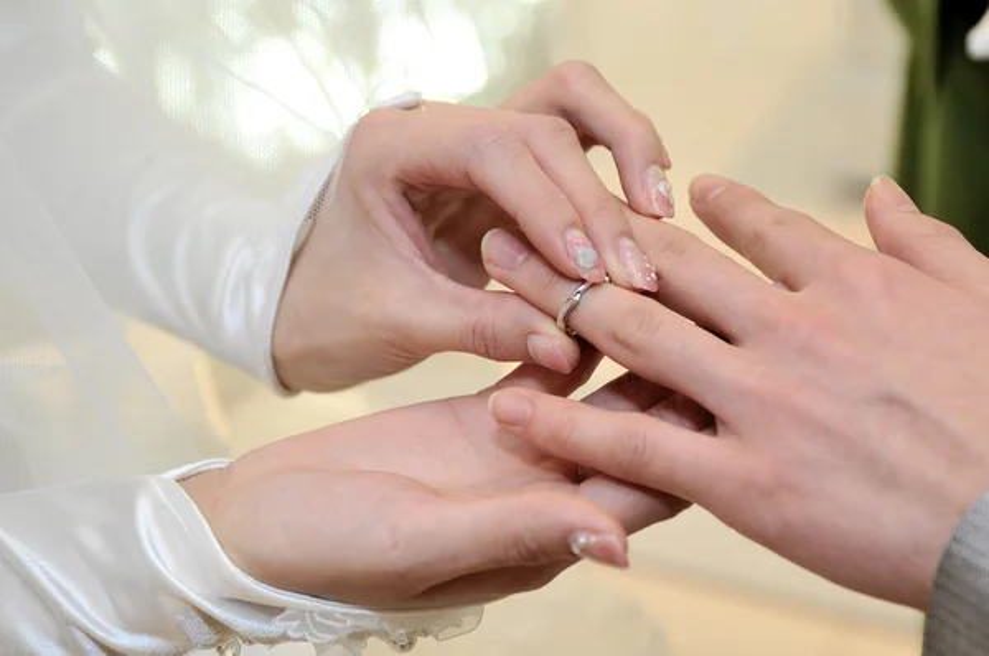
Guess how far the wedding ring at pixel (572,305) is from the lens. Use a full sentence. The wedding ring at pixel (572,305) appears at a camera distance of 46.1 centimeters.
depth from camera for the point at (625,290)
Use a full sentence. From the lens, the point at (625,290) is about 45.8 centimeters away.
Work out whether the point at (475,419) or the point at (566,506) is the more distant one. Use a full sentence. When the point at (475,419) and the point at (566,506) are compared by camera distance, the farther is the point at (475,419).
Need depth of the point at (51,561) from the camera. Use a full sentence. Measured from the camera, the point at (51,561) is 43.1 centimeters away.
